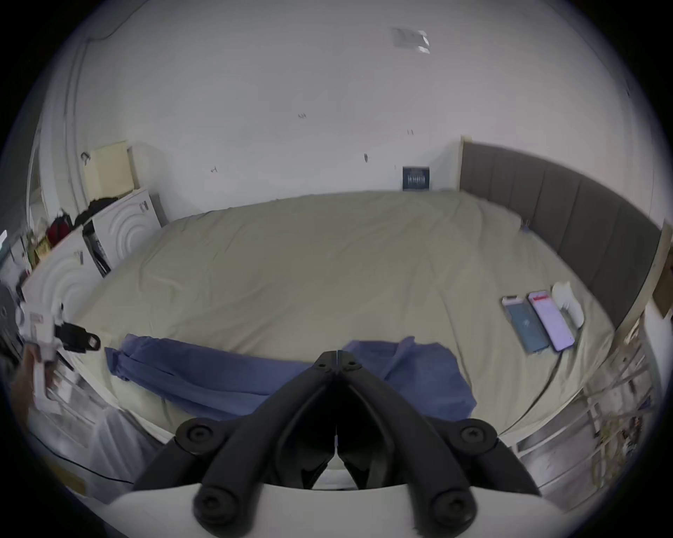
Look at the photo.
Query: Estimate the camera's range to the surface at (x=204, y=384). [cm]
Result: 23.1 centimetres
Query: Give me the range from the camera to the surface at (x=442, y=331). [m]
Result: 0.304 metres
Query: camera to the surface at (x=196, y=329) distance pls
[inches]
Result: 13.4 inches
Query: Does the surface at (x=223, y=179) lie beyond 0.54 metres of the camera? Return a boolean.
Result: true
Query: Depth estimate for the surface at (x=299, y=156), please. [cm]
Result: 103.6 centimetres
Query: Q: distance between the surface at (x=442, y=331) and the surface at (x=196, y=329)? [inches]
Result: 19.0 inches
